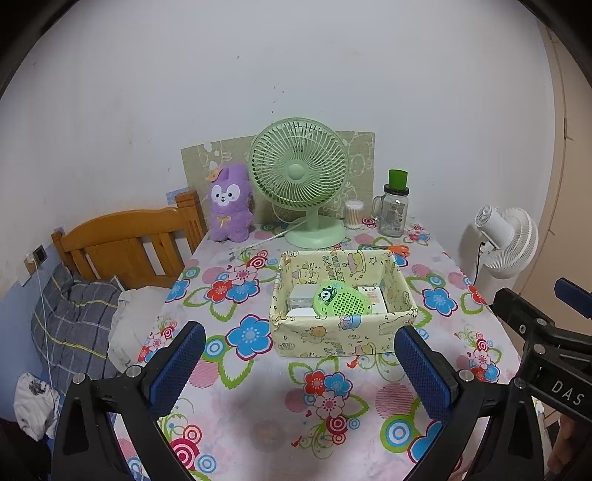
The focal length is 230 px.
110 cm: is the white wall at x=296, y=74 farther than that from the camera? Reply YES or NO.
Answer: NO.
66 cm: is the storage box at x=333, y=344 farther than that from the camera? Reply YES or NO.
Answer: NO.
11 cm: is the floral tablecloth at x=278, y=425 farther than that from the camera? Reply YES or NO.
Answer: YES.
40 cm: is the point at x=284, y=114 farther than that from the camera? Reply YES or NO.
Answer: YES.
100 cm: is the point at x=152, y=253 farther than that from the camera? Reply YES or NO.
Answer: NO.
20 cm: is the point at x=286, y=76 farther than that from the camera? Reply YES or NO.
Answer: YES.
